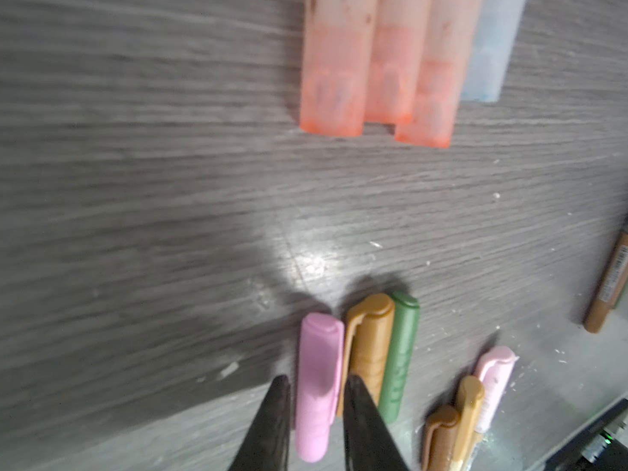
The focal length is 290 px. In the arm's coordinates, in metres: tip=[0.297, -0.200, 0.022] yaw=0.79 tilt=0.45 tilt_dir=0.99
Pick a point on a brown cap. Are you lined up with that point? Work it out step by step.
Brown cap: at (368, 336)
Spot straight below the gripper: (309, 391)
Offset right in the picture: about 0.023 m
Offset up in the picture: about 0.012 m
Picture right, in the arm's axes = (cos(yaw), sin(yaw)) = (cos(0.79), sin(0.79)) = (0.704, 0.710)
Picture up, in the arm's axes = (-sin(yaw), cos(yaw)) = (-0.710, 0.704)
Move = offset right * picture right + offset up * picture up = 0.023 * (0.704, 0.710) + 0.012 * (-0.710, 0.704) = (0.008, 0.025) m
New position = tip + move = (0.297, -0.200) + (0.008, 0.025) = (0.305, -0.175) m
Distance to move = sqrt(0.008^2 + 0.025^2) = 0.026 m
Lined up (within 0.02 m)? 0.026 >= 0.02, so no
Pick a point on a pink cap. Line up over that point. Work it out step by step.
Pink cap: at (318, 354)
Spot straight below the gripper: (309, 391)
Offset right in the picture: about 0.004 m
Offset up in the picture: about 0.013 m
Picture right, in the arm's axes = (cos(yaw), sin(yaw)) = (cos(0.79), sin(0.79)) = (0.704, 0.710)
Picture up, in the arm's axes = (-sin(yaw), cos(yaw)) = (-0.710, 0.704)
Move = offset right * picture right + offset up * picture up = 0.004 * (0.704, 0.710) + 0.013 * (-0.710, 0.704) = (-0.006, 0.012) m
New position = tip + move = (0.297, -0.200) + (-0.006, 0.012) = (0.291, -0.188) m
Distance to move = sqrt((-0.006)^2 + 0.012^2) = 0.013 m
Already lined up (within 0.02 m)? 0.013 < 0.02, so yes
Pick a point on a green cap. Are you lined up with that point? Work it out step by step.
Green cap: at (400, 354)
Spot straight below the gripper: (309, 391)
Offset right in the picture: about 0.037 m
Offset up in the picture: about 0.001 m
Picture right, in the arm's axes = (cos(yaw), sin(yaw)) = (cos(0.79), sin(0.79)) = (0.704, 0.710)
Picture up, in the arm's axes = (-sin(yaw), cos(yaw)) = (-0.710, 0.704)
Move = offset right * picture right + offset up * picture up = 0.037 * (0.704, 0.710) + 0.001 * (-0.710, 0.704) = (0.025, 0.027) m
New position = tip + move = (0.297, -0.200) + (0.025, 0.027) = (0.322, -0.173) m
Distance to move = sqrt(0.025^2 + 0.027^2) = 0.037 m
Lined up (within 0.02 m)? 0.037 >= 0.02, so no
